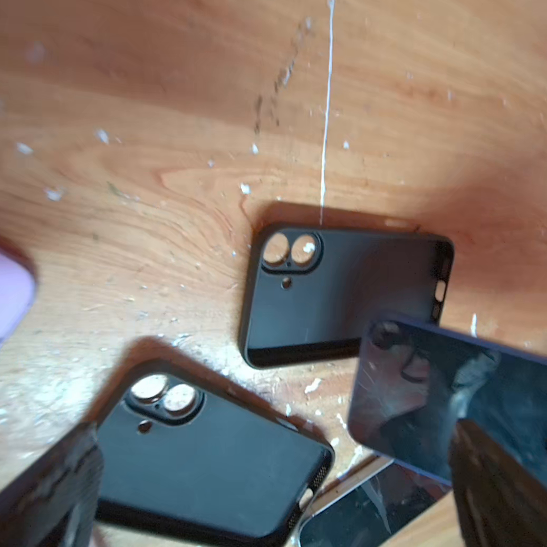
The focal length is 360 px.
1. Ignoring left and right, is the case seen at 341,293 up or down from the dark phone seen at 468,397 in the picture?
A. up
B. down
A
2. Which way along the image's horizontal axis does the case seen at 341,293 need to go to meet the dark phone seen at 468,397? Choose left or right.
A. right
B. left
A
